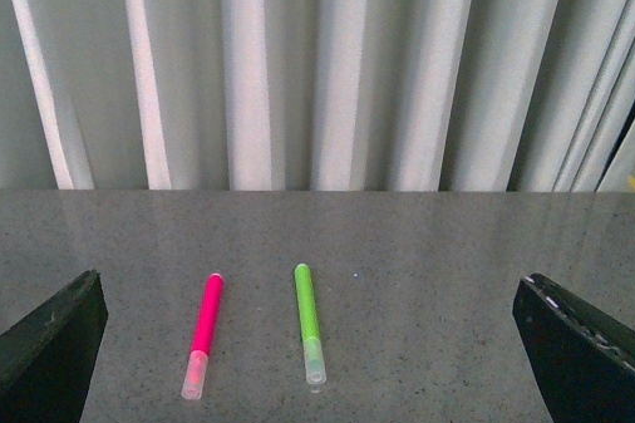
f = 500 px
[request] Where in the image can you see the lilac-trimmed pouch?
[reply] Lilac-trimmed pouch not found.
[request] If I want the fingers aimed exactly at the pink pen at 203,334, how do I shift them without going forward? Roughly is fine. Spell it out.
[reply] Left by fifty-eight millimetres and down by two hundred sixty-six millimetres.
